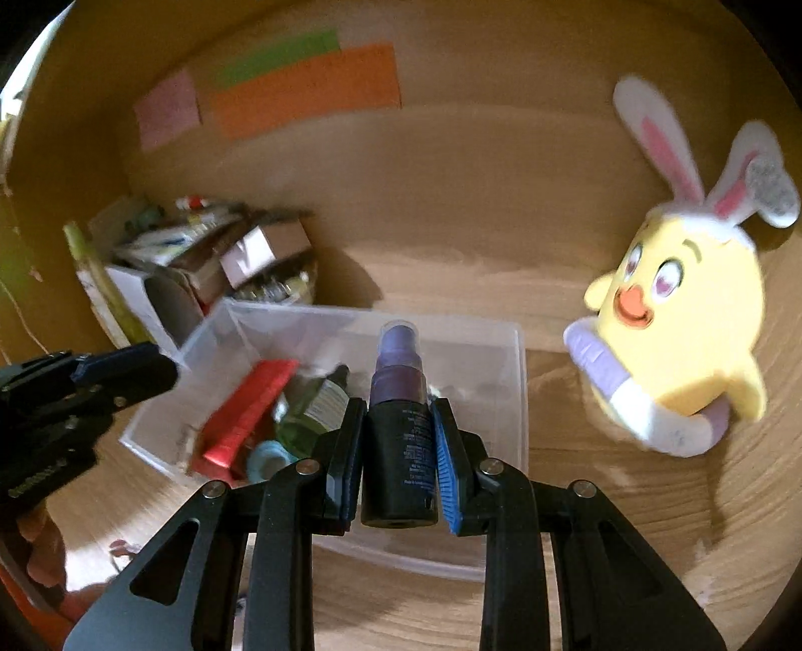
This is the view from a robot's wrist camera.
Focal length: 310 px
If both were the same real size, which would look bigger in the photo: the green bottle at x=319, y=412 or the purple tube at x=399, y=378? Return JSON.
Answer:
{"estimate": "the purple tube"}
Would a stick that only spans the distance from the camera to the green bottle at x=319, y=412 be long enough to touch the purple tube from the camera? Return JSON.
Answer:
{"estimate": "yes"}
